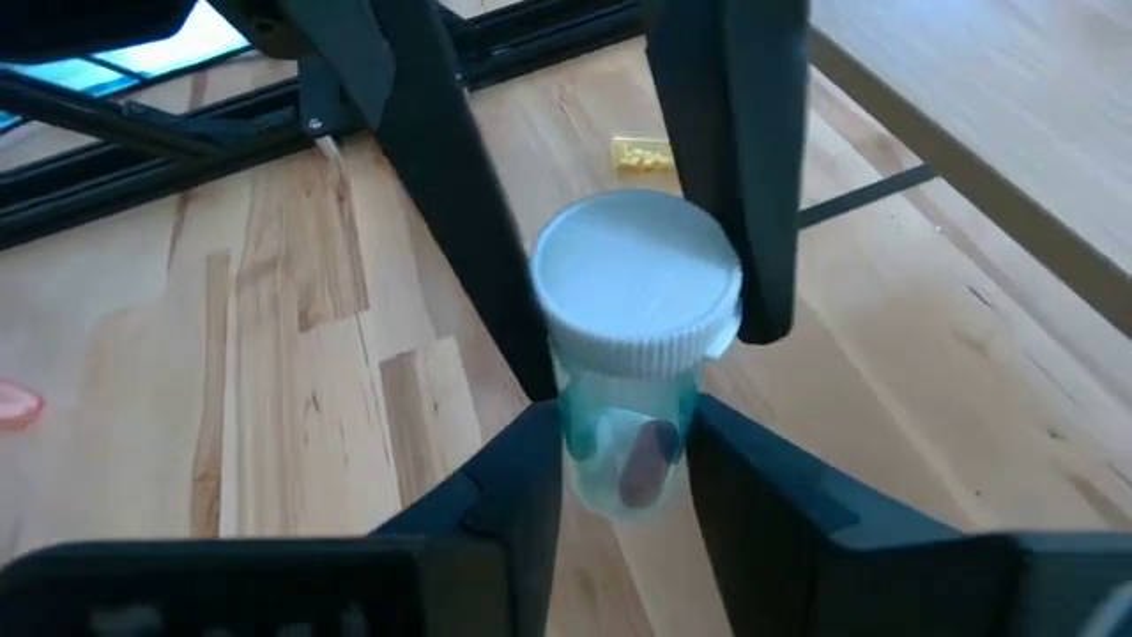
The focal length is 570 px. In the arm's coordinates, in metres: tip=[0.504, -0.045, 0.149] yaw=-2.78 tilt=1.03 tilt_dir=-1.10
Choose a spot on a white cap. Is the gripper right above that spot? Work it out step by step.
White cap: pixel (634, 262)
Where the gripper would land: (632, 417)
Offset right in the image ≈ 0.004 m
Offset up in the image ≈ 0.000 m
Image right, in the arm's axes = (cos(yaw), sin(yaw)) = (cos(-2.78), sin(-2.78)) = (-0.935, -0.354)
Image up, in the arm's axes = (-sin(yaw), cos(yaw)) = (0.354, -0.935)
Move = offset right · image right + offset up · image up = 0.004 · (-0.935, -0.354) + 0.000 · (0.354, -0.935) = (-0.004, -0.001) m
Goal = tip + move = (0.504, -0.045) + (-0.004, -0.001) = (0.500, -0.046) m
Distance to move = √((-0.004)² + (-0.001)²) = 0.004 m
Lined up (within 0.02 m)? 0.004 < 0.02, so yes
